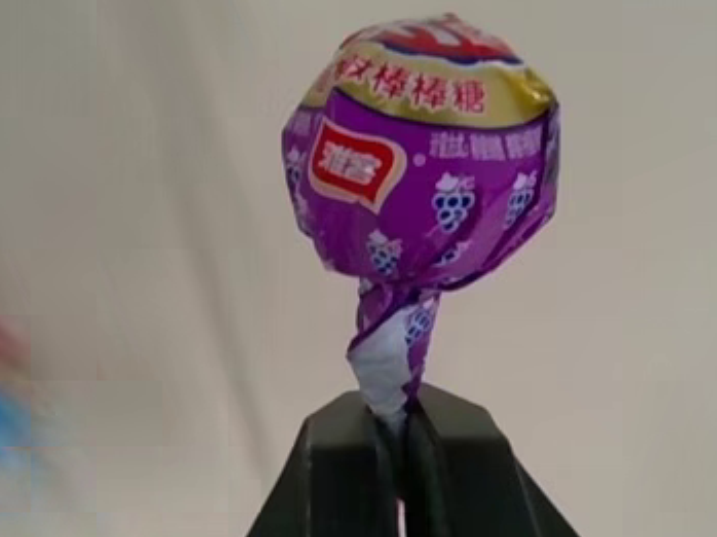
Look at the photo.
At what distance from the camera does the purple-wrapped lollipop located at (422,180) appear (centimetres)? About 8.1 cm from the camera.
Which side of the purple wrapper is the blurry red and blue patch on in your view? To its left
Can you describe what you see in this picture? I see my dark gripper holding a lollipop in a purple wrapper with grape pictures and Chinese writing, against a plain pale background.
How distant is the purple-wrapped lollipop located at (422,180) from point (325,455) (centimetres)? Roughly 2.9 cm.
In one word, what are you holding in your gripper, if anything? Lollipop
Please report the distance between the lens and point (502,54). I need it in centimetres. It's about 8.9 cm away.
